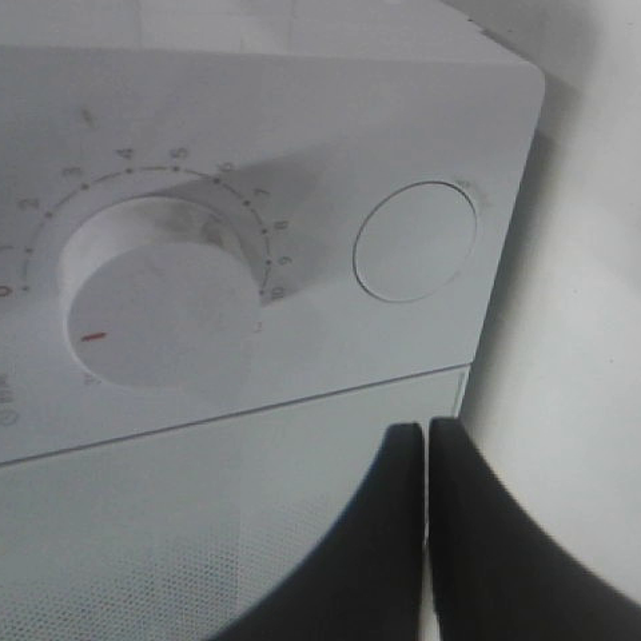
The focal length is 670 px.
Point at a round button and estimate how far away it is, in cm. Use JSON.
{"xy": [414, 241], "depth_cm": 16.9}
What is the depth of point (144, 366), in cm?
13.5
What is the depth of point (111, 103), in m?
0.122
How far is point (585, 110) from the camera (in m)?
0.181
